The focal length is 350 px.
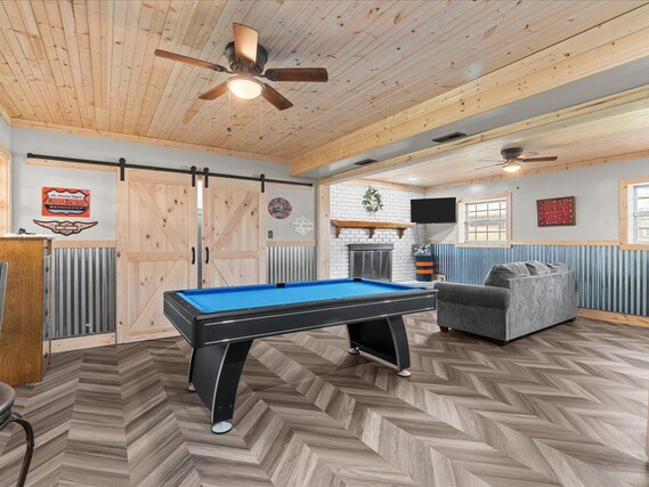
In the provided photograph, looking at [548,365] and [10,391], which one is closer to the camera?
[10,391]

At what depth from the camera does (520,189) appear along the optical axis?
6783 mm

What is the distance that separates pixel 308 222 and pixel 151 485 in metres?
4.54

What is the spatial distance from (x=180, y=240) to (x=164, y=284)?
63 centimetres

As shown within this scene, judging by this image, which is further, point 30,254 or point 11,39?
point 30,254

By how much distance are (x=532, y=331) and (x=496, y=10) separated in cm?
390

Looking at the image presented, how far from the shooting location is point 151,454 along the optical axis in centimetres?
213

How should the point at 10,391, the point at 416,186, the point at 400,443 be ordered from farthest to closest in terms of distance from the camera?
1. the point at 416,186
2. the point at 400,443
3. the point at 10,391

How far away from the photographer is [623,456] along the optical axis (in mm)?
2073

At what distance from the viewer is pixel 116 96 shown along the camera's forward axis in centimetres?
337

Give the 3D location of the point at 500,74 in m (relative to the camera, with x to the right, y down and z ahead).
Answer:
(1.41, -1.35, 2.82)

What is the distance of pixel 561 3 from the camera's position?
6.65ft

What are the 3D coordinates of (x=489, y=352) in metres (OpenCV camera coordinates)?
(1.86, 1.23, 3.96)

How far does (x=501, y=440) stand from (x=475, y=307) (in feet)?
7.79

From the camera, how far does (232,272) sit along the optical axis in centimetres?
526

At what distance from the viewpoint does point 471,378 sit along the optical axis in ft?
10.7

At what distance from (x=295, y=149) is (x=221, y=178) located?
116cm

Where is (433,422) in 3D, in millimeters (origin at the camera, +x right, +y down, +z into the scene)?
(770, 1256, 2475)

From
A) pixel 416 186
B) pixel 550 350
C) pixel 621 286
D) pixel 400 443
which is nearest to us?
pixel 400 443

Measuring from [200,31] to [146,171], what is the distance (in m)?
2.79

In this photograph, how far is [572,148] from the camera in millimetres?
5160

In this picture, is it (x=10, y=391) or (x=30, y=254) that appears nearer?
(x=10, y=391)

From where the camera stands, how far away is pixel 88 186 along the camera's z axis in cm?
438
